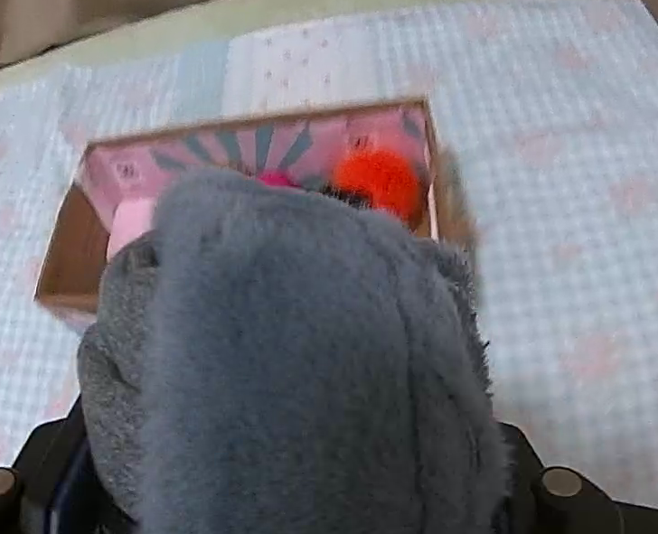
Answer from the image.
Query: the surface at [69, 45] or the surface at [399, 184] nearer to camera
Options: the surface at [399, 184] | the surface at [69, 45]
Result: the surface at [399, 184]
Query: the surface at [67, 174] or the surface at [237, 155] nearer to camera
Options: the surface at [67, 174] | the surface at [237, 155]
Result: the surface at [237, 155]
Query: the surface at [305, 242] or the surface at [395, 25] nearer to camera
Options: the surface at [395, 25] | the surface at [305, 242]
Result: the surface at [305, 242]
Query: Give the depth of the surface at [460, 53] relative to the camera.
Options: 243 centimetres | 53 centimetres | 114 centimetres
Result: 53 centimetres
